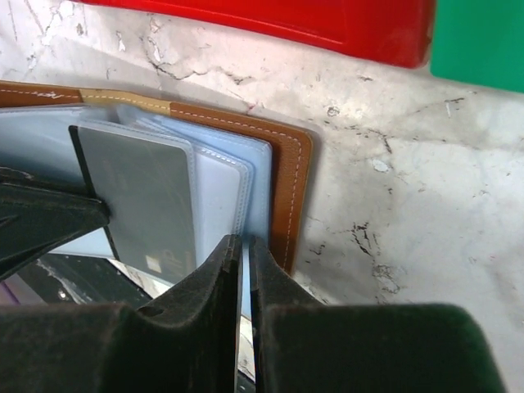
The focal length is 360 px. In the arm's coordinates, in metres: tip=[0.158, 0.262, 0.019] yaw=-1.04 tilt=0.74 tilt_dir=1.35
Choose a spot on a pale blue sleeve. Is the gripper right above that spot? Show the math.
Pale blue sleeve: at (256, 197)
Spot straight below the gripper: (258, 234)
Offset right in the image ≈ 0.006 m
Offset up in the image ≈ 0.022 m
Image right, in the arm's axes = (cos(yaw), sin(yaw)) = (cos(-1.04), sin(-1.04)) = (0.506, -0.862)
Image up, in the arm's axes = (-sin(yaw), cos(yaw)) = (0.862, 0.506)
Move = offset right × image right + offset up × image up = 0.006 × (0.506, -0.862) + 0.022 × (0.862, 0.506) = (0.022, 0.006) m
New position = tip + move = (0.158, 0.262) + (0.022, 0.006) = (0.180, 0.268) m
Length of the move = √(0.022² + 0.006²) = 0.023 m
Lined up (within 0.02 m)? 0.023 ≥ 0.02, so no
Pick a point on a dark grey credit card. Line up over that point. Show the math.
Dark grey credit card: at (142, 197)
Spot straight below the gripper: (258, 234)
Offset right in the image ≈ -0.048 m
Offset up in the image ≈ 0.014 m
Image right, in the arm's axes = (cos(yaw), sin(yaw)) = (cos(-1.04), sin(-1.04)) = (0.506, -0.862)
Image up, in the arm's axes = (-sin(yaw), cos(yaw)) = (0.862, 0.506)
Move = offset right × image right + offset up × image up = -0.048 × (0.506, -0.862) + 0.014 × (0.862, 0.506) = (-0.012, 0.048) m
New position = tip + move = (0.158, 0.262) + (-0.012, 0.048) = (0.146, 0.310) m
Length of the move = √((-0.012)² + 0.048²) = 0.049 m
Already lined up (within 0.02 m)? 0.049 ≥ 0.02, so no
